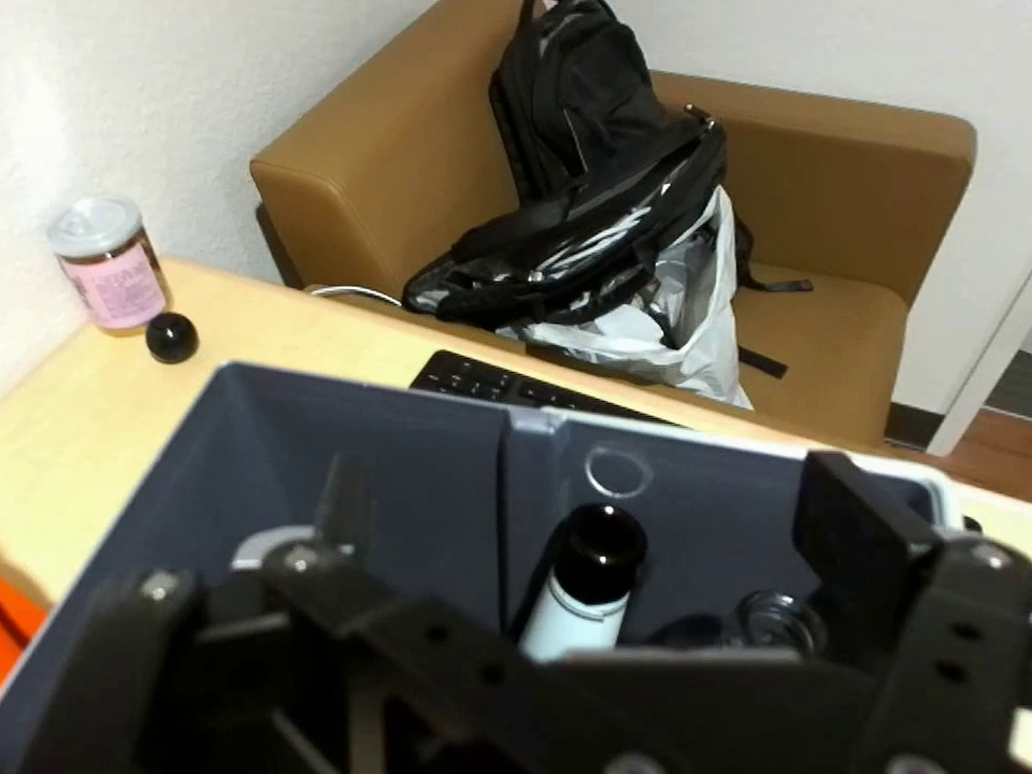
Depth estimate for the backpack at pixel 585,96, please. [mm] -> 1008 millimetres
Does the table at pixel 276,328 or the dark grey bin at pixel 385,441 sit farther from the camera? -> the table
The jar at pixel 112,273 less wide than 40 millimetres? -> no
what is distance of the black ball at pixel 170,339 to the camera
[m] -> 0.757 metres
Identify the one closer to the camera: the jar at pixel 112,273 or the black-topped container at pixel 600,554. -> the black-topped container
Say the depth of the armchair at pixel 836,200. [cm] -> 117.1 centimetres
